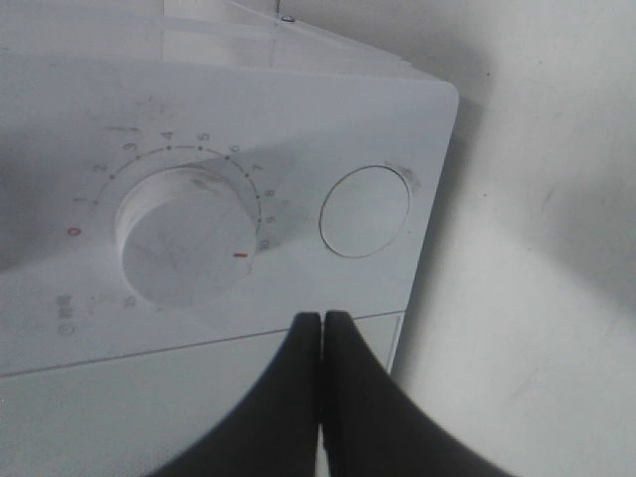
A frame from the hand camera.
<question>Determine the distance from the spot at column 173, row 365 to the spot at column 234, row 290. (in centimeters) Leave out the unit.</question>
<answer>3.4</answer>
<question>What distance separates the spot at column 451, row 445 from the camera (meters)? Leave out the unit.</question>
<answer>0.068</answer>
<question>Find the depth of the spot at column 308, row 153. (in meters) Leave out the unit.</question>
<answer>0.156</answer>
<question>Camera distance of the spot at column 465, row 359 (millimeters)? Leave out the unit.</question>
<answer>195</answer>
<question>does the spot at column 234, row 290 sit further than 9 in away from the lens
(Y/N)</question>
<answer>N</answer>
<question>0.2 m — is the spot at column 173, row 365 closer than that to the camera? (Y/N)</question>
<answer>Y</answer>
